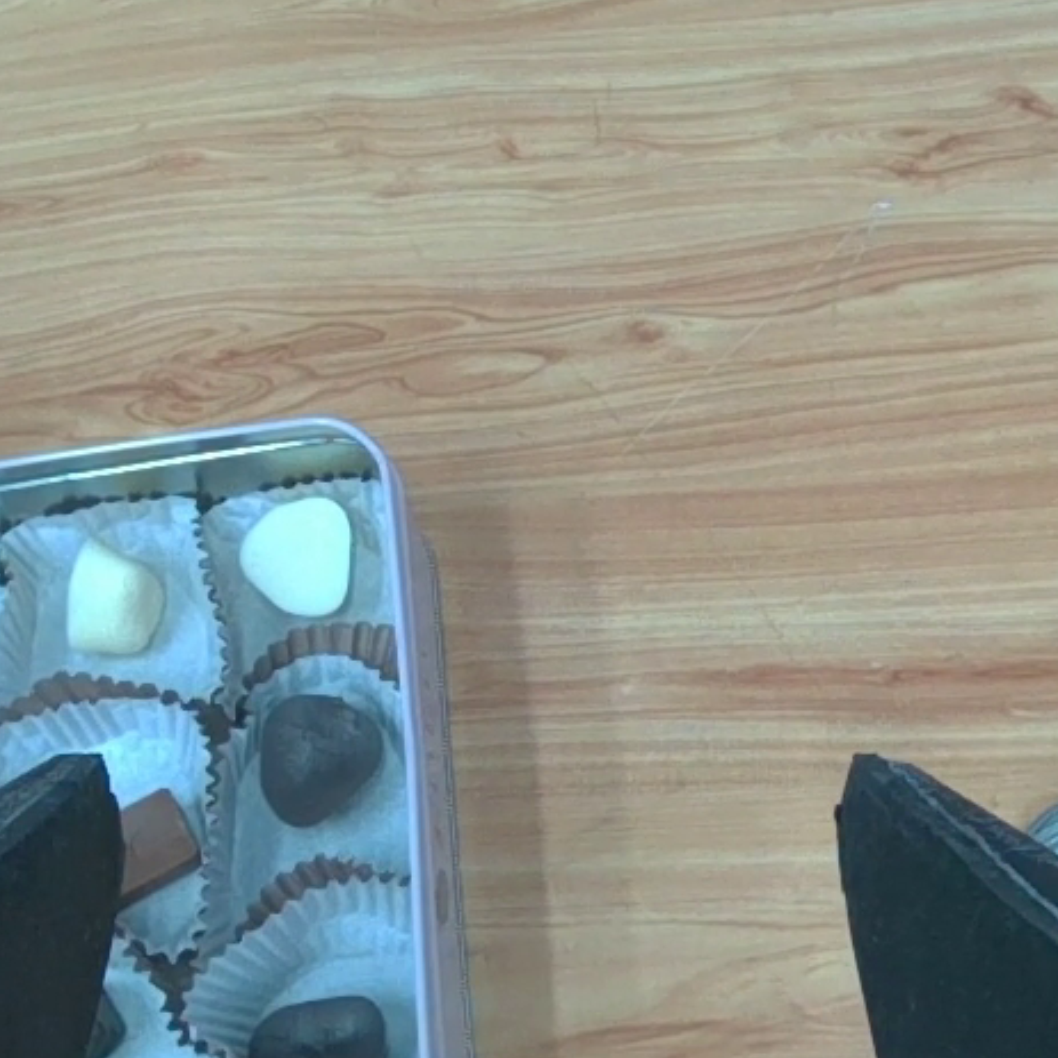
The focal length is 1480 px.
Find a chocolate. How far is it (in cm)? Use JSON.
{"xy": [321, 750], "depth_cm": 37.8}
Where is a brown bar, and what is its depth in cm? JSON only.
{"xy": [158, 837], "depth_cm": 37.6}
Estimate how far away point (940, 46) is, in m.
0.464
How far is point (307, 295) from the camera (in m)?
0.463
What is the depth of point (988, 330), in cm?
42.4
